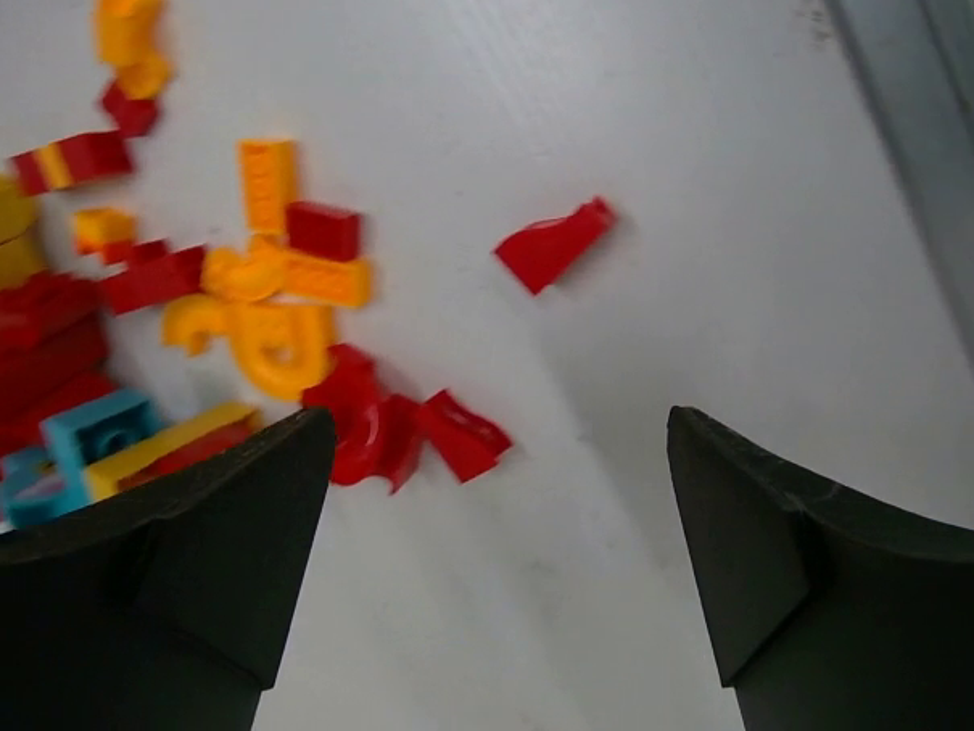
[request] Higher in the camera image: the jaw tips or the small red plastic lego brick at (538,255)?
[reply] In the camera image, the small red plastic lego brick at (538,255) appears higher than the jaw tips.
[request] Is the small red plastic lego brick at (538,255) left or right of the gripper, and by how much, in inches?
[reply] Should be 0.5 in to the right.
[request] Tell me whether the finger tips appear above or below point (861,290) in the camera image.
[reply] In the camera image, the finger tips are below point (861,290).
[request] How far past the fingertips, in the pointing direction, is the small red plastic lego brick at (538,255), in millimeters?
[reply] That'd be 59 mm.
